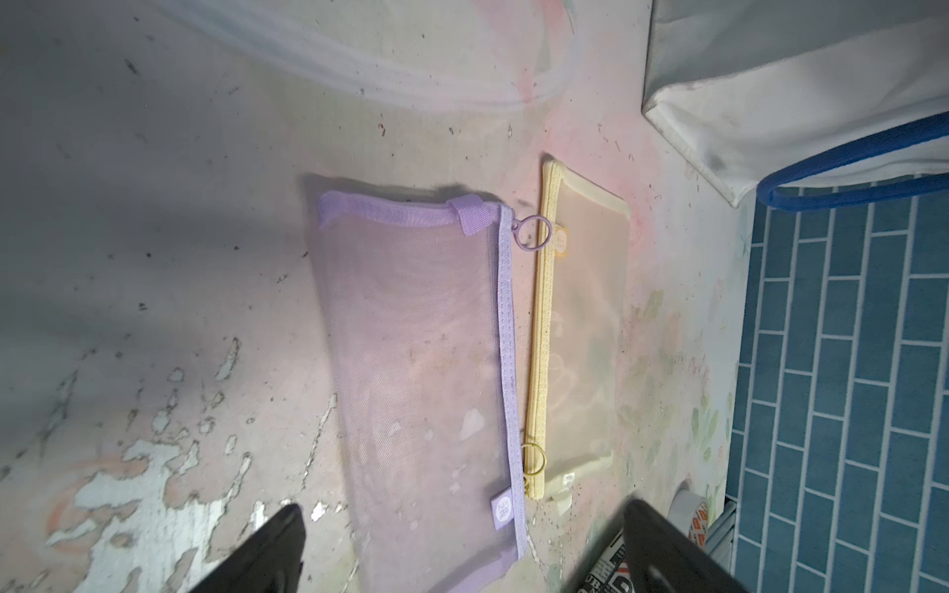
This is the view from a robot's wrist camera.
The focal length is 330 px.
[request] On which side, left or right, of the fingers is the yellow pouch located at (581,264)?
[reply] Right
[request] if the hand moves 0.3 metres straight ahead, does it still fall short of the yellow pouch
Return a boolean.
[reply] False
